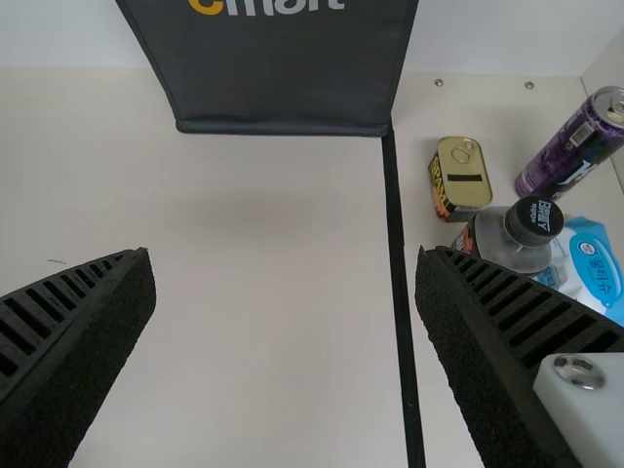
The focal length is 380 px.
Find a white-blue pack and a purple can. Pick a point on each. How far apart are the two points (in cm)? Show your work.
White-blue pack: at (591, 268), depth: about 41.1 cm
Purple can: at (570, 147), depth: about 41.6 cm
Difference across the image: about 13.4 cm
Depth difference = 41.6 - 41.1 = 0.5 cm
Distance = sqrt(difference across the image^2 + depth difference^2) = sqrt(13.4^2 + 0.5^2) = 13.4 cm
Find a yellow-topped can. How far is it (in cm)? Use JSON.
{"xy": [460, 181], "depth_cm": 46.7}
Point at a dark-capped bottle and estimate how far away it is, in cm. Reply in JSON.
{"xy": [517, 234], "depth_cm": 30.9}
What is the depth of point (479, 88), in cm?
60.1
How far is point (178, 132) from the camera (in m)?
0.547
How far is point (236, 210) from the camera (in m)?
0.495
